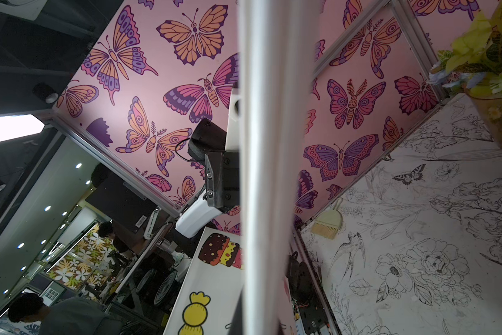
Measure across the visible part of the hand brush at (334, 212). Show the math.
True size ≈ 14.7 cm
Edge pixels: (320, 235), (342, 200)
Apparent size = √((342 − 320)² + (235 − 200)²) = 41 px
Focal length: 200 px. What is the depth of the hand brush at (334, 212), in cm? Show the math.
Distance from the camera = focal length × true size / apparent size = 200 × 14.7 / 41 = 71.7 cm
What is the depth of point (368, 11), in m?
0.632
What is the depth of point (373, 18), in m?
0.658
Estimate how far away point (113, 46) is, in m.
0.645
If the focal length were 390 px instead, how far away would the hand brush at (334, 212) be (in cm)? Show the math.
Distance from the camera = focal length × true size / apparent size = 390 × 14.7 / 41 = 139.8 cm
